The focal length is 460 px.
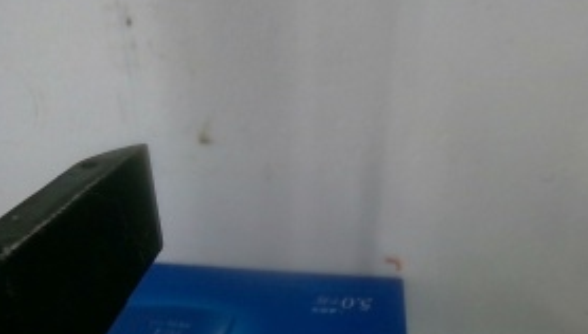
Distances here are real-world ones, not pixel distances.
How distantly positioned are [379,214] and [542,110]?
0.352 ft

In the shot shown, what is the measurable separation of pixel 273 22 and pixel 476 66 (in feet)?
0.36

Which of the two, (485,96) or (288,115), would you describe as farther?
(288,115)

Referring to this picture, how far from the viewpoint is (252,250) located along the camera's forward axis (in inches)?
11.60

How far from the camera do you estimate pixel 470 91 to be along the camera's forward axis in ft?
0.78

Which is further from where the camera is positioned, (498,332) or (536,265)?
(498,332)

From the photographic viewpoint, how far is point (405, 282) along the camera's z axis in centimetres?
28.5

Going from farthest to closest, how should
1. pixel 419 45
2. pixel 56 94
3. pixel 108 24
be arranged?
pixel 56 94 → pixel 108 24 → pixel 419 45

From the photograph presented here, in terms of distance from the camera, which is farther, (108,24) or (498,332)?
(498,332)

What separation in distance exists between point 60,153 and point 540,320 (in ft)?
1.03

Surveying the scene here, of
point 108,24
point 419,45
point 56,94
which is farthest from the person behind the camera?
point 56,94

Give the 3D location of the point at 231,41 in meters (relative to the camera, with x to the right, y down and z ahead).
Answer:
(-0.033, -0.068, 0.250)

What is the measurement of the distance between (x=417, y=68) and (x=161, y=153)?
0.514ft

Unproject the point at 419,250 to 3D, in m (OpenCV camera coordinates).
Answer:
(0.077, 0.051, 0.275)

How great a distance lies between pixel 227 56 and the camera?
25.3cm

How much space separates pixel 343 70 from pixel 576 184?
146mm

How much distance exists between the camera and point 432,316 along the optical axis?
0.29m

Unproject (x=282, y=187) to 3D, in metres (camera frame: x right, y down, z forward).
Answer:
(-0.006, 0.012, 0.276)

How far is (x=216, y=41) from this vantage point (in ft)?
0.82

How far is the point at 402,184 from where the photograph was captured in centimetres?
26.2

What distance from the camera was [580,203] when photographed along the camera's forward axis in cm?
24.8

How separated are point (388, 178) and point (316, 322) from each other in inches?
3.47

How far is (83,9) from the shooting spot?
258 millimetres
